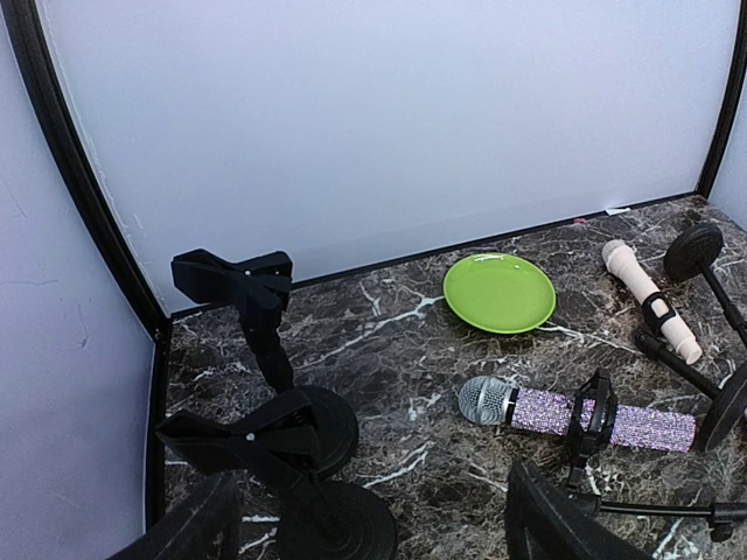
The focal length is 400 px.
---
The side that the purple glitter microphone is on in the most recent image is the right.
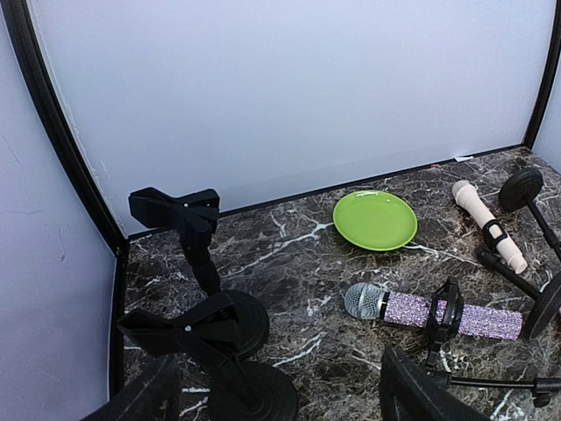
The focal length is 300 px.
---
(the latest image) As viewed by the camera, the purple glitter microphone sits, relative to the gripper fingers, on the right.
